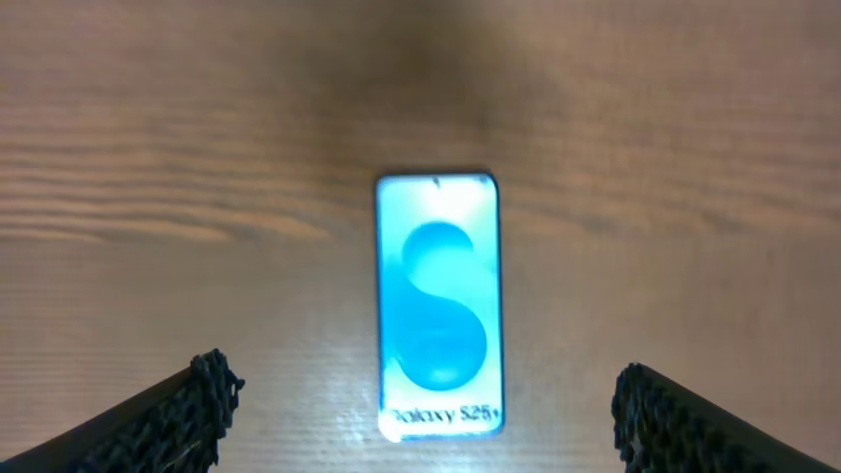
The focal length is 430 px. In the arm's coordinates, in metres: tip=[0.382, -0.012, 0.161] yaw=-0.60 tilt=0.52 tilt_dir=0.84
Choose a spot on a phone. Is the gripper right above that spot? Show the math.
Phone: pixel (442, 393)
Spot straight below the gripper: (401, 307)
Gap right in the picture ≈ 0.026 m
Gap up in the picture ≈ -0.052 m
Picture right, in the arm's axes = (cos(yaw), sin(yaw)) = (cos(-0.60), sin(-0.60)) = (0.825, -0.565)
Picture up, in the arm's axes = (-sin(yaw), cos(yaw)) = (0.565, 0.825)
Move = gap right × picture right + gap up × picture up = 0.026 × (0.825, -0.565) + (-0.052) × (0.565, 0.825) = (-0.008, -0.058) m
Target = tip + move = (0.382, -0.012) + (-0.008, -0.058) = (0.374, -0.070) m
Distance to move = √((-0.008)² + (-0.058)²) = 0.059 m
Lined up (within 0.02 m)? 0.059 ≥ 0.02, so no
